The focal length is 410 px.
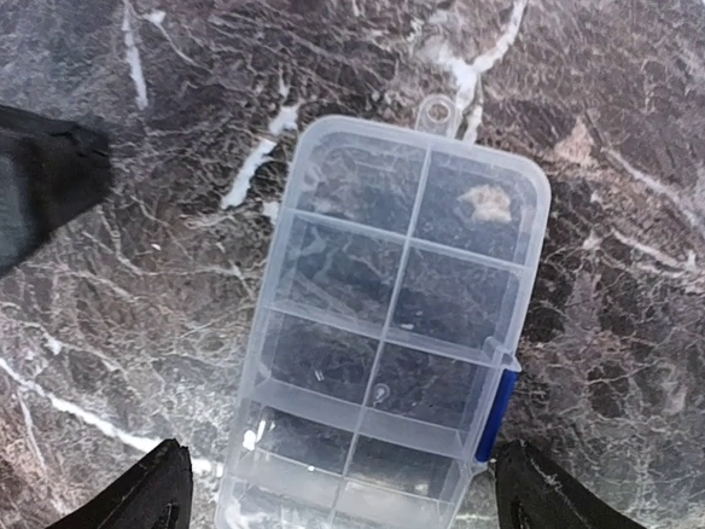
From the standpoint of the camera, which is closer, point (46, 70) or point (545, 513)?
point (545, 513)

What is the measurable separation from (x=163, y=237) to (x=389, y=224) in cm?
7.5

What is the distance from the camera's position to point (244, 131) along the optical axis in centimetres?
12.6

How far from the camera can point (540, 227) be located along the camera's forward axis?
10.8cm

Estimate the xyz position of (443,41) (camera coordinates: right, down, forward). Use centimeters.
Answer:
(2.9, -7.1, 11.7)

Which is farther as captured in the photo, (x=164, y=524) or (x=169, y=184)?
(x=169, y=184)

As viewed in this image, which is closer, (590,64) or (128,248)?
(590,64)

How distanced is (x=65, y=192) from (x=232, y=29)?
8.9 cm

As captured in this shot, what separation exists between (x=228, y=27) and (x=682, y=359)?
19.4cm

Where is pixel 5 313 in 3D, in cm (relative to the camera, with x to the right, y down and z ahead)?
(-15.8, 2.3, 14.2)

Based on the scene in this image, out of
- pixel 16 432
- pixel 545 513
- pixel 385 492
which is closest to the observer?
pixel 545 513

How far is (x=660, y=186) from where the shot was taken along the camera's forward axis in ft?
0.35

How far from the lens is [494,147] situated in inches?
4.50

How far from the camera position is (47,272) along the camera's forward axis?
137 mm

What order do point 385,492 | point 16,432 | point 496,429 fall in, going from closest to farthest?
point 496,429
point 385,492
point 16,432

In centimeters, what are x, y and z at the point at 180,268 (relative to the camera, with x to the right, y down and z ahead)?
(-5.6, 0.2, 12.8)

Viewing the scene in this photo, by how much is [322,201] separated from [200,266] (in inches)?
1.76

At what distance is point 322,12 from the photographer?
12.3cm

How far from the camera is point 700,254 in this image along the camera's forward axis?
103 millimetres

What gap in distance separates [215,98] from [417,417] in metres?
0.12

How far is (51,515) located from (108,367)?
0.10 m

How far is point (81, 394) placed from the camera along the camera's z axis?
0.13 meters

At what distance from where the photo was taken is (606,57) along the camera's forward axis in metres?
0.11
